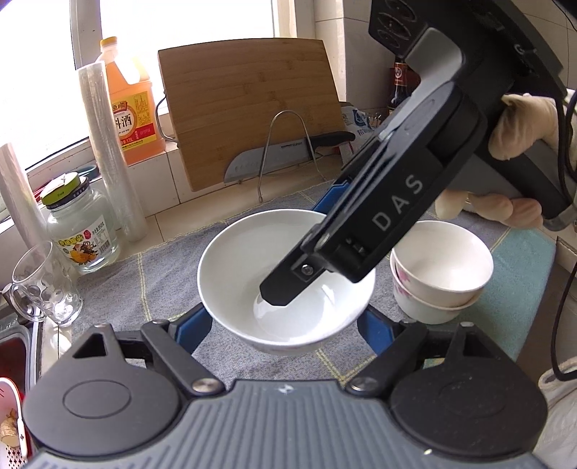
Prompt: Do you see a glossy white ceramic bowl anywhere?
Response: yes

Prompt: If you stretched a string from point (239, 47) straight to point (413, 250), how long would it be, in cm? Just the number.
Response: 43.5

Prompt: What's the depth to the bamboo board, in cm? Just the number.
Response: 42.2

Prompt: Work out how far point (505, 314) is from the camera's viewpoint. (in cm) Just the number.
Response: 24.3

